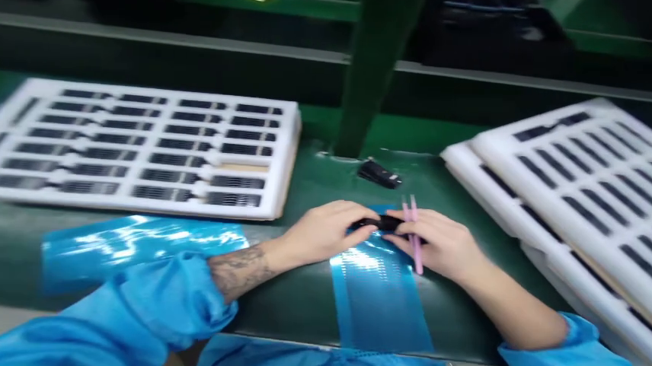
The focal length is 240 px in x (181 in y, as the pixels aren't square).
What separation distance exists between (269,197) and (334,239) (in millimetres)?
113

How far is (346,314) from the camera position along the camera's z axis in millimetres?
284

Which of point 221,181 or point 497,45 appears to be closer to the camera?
point 221,181

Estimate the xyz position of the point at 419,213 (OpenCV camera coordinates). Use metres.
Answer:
(0.121, 0.053, 0.307)

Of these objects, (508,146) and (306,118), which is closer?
(508,146)

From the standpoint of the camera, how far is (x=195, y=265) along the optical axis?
0.814 ft

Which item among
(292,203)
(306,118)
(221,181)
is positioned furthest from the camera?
(306,118)

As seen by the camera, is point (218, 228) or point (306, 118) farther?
point (306, 118)

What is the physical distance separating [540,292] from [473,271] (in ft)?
0.613

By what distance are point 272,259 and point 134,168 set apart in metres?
0.250

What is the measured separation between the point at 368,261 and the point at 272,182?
19.7 centimetres

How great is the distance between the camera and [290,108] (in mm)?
397

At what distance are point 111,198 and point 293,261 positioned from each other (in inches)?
9.76

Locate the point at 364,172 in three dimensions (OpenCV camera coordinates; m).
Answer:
(0.063, -0.022, 0.394)

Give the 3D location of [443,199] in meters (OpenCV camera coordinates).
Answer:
(0.201, 0.038, 0.407)

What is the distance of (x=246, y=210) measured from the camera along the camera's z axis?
1.002ft

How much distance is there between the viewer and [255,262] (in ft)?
0.874

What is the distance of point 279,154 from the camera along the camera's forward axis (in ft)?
1.145

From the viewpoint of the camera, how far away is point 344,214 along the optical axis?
11.43 inches

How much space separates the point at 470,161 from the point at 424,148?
0.101m

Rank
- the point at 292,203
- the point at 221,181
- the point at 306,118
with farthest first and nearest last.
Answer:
the point at 306,118 → the point at 292,203 → the point at 221,181

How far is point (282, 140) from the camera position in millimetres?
363

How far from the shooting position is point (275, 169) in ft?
1.106
